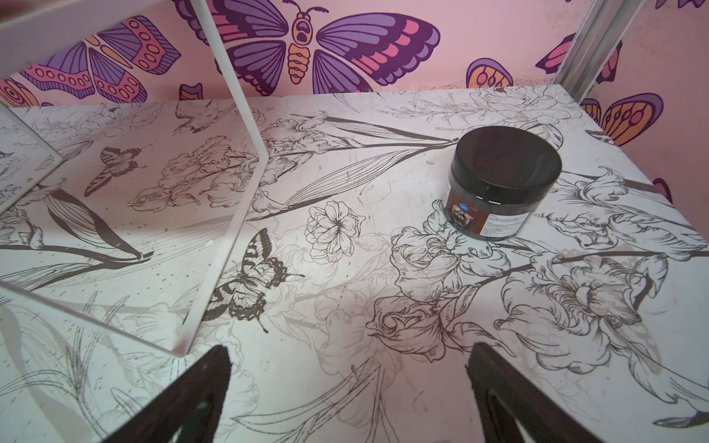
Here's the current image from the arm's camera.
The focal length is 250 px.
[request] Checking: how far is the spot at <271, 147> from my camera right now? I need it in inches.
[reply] 12.4 in
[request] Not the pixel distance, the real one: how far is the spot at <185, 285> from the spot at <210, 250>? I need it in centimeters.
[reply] 3.4 cm
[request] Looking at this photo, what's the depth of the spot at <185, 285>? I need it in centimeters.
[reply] 20.6 cm
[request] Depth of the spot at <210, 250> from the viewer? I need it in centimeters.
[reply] 22.6 cm
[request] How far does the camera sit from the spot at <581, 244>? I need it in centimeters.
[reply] 20.7 cm
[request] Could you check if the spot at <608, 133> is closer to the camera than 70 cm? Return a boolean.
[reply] True
